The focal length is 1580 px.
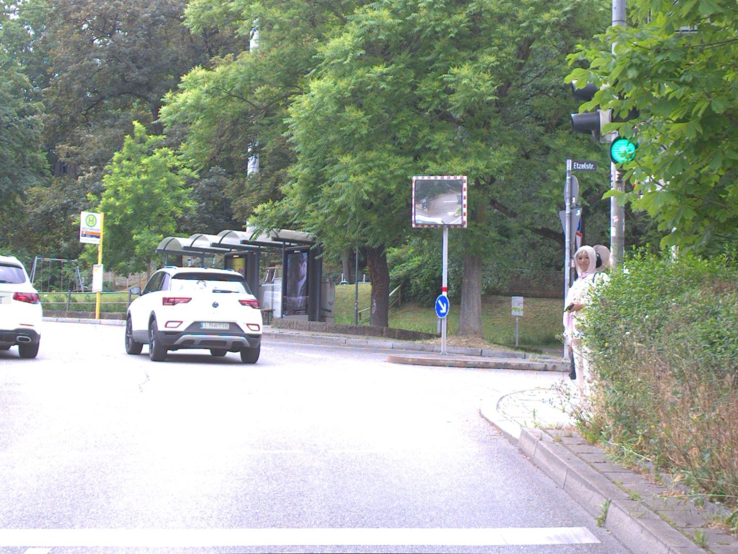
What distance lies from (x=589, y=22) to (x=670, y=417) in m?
25.9

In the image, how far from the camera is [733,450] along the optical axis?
8.28 metres

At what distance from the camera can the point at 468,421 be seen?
15.1 m

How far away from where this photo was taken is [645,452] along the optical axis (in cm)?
1023

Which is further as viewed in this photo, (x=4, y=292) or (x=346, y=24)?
(x=346, y=24)

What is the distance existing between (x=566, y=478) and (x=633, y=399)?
3.01 feet

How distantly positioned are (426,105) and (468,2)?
14.5 feet

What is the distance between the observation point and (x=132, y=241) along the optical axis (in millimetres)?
57248

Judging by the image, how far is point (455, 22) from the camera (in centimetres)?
3257

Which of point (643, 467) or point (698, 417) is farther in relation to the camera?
point (643, 467)

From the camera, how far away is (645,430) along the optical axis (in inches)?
408

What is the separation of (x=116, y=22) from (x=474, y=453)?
57.3 metres

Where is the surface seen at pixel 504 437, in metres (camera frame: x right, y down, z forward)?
(1.15, 1.36, 13.49)

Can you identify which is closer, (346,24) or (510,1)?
(510,1)

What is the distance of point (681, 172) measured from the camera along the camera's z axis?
1022cm

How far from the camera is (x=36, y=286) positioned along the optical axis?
23911mm

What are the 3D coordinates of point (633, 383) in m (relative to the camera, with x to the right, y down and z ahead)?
(1.72, 0.69, 10.27)

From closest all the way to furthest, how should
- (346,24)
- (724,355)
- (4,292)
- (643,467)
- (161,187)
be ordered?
1. (724,355)
2. (643,467)
3. (4,292)
4. (346,24)
5. (161,187)

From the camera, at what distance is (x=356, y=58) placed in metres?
32.8

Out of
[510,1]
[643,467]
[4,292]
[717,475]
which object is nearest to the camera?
[717,475]

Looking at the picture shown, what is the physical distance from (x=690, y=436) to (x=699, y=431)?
0.63m

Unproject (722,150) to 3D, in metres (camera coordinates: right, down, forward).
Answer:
(2.31, -0.82, 10.35)

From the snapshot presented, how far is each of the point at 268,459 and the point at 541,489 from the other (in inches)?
89.0
